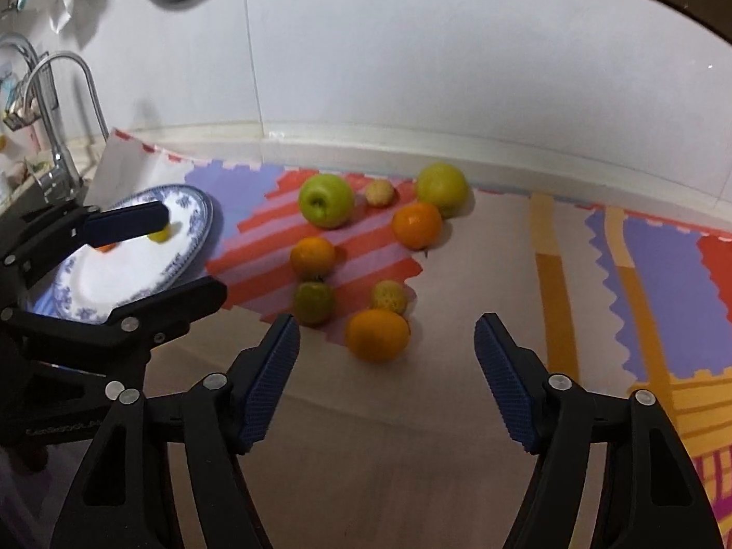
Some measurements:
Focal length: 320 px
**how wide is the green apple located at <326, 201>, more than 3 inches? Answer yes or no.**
No

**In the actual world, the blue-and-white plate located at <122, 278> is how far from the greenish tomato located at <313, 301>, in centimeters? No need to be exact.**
About 21 centimeters

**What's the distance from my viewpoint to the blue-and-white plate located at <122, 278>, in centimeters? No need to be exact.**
About 23 centimeters

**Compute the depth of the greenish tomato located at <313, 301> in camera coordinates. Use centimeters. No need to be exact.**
About 20 centimeters

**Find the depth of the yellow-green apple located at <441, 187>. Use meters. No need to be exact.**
About 0.27 meters

